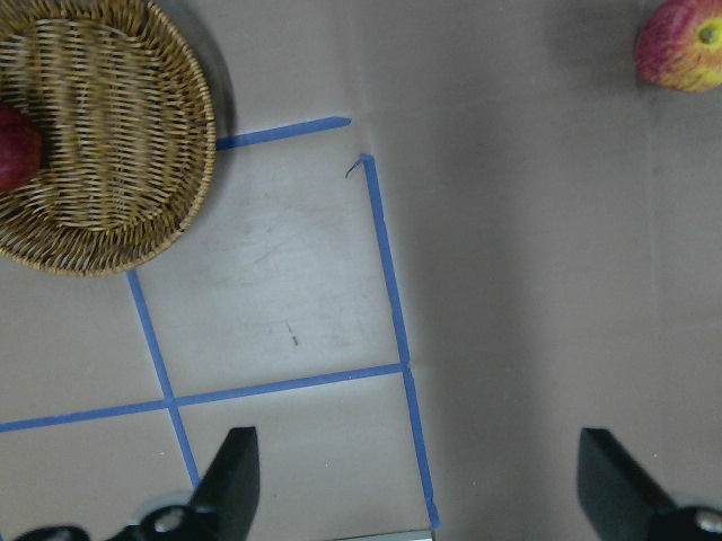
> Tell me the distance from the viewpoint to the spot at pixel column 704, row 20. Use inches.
about 14.6 inches
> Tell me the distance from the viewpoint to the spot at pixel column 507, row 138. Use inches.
about 17.8 inches
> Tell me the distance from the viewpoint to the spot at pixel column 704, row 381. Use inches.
about 20.0 inches
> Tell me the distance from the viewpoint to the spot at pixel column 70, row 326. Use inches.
about 19.6 inches
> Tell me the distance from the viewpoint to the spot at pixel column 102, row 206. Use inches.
about 18.2 inches
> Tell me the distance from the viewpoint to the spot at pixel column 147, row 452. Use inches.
about 20.8 inches
